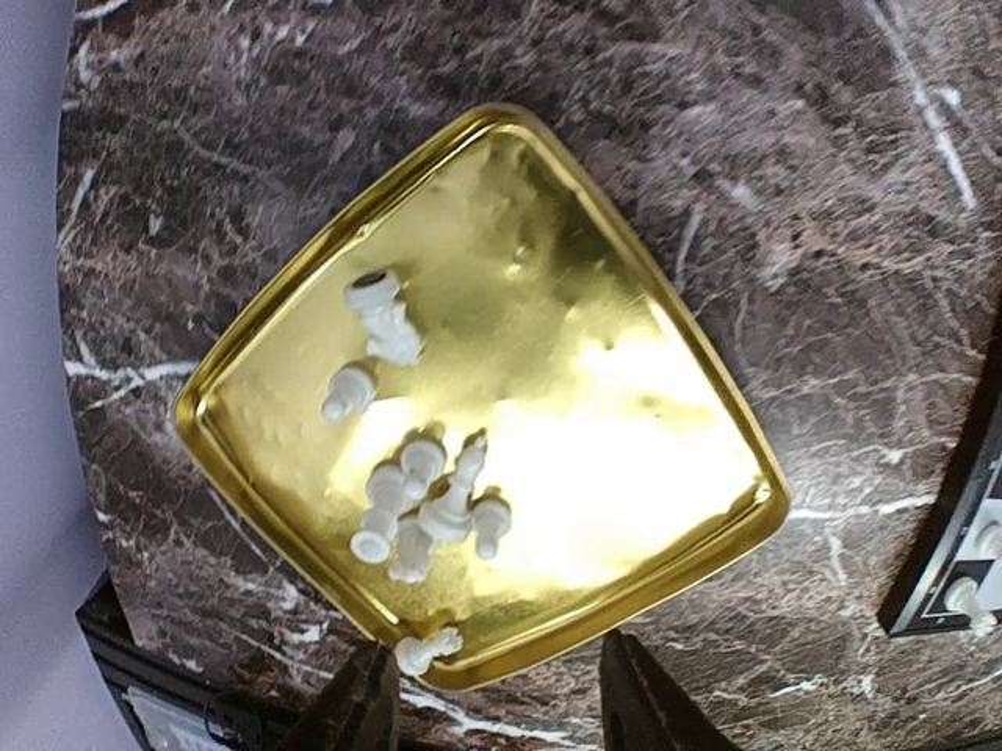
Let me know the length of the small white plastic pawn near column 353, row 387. about 20 mm
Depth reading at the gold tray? about 180 mm
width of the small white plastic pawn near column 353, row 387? about 14 mm
